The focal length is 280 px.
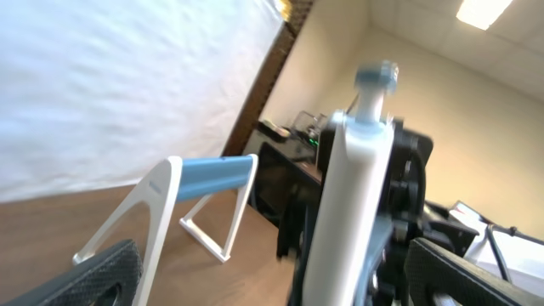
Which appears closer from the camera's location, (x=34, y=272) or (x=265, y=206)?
(x=34, y=272)

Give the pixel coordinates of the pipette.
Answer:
(347, 195)

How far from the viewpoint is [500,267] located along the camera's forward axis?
0.273 meters

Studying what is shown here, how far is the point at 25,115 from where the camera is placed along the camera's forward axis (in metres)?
0.483

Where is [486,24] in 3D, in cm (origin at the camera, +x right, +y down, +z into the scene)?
(216.8, -127.5, 268.4)

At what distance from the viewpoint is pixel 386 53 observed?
3931mm

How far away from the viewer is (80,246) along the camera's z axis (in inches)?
20.61

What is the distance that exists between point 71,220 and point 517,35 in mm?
3726

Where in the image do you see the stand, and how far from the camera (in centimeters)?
[200, 183], 49.3 centimeters

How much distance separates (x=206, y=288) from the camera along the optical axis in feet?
1.966

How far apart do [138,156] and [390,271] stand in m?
0.736

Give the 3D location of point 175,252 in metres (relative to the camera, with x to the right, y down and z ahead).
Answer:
(-0.212, 0.232, 0.645)

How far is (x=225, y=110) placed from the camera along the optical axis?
1.023m

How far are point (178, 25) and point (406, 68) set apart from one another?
394.5cm

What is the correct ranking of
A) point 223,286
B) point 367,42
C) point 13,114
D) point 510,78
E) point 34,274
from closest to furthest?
point 34,274, point 13,114, point 223,286, point 510,78, point 367,42

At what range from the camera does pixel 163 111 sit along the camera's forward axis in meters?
0.763

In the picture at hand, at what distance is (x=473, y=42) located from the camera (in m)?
3.015

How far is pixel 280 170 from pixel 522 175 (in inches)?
142.19

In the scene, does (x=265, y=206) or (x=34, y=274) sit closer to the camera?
(x=34, y=274)
